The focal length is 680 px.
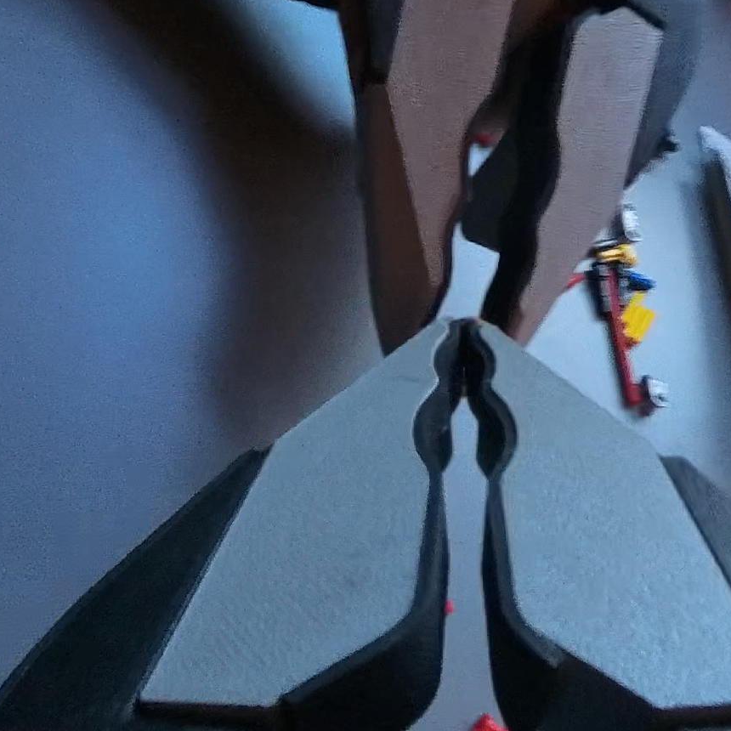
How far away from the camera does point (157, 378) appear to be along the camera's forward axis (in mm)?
195

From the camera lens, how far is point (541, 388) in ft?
0.354

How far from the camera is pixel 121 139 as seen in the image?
8.94 inches

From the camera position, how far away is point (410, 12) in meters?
0.147

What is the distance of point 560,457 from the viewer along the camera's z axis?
0.302ft

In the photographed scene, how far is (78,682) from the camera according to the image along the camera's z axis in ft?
0.229

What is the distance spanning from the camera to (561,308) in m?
0.268
